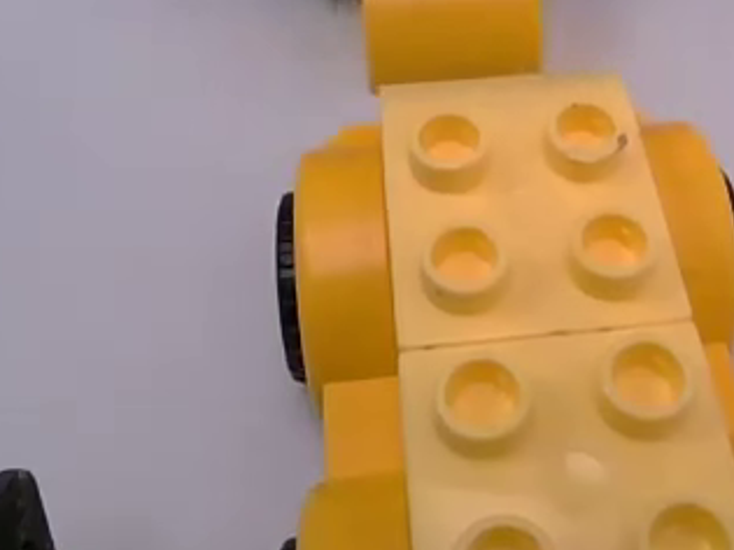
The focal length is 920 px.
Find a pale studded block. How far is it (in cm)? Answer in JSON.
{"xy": [525, 213], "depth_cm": 10.4}
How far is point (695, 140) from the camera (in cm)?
12.1
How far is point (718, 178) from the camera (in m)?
0.117
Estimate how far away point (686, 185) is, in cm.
11.6
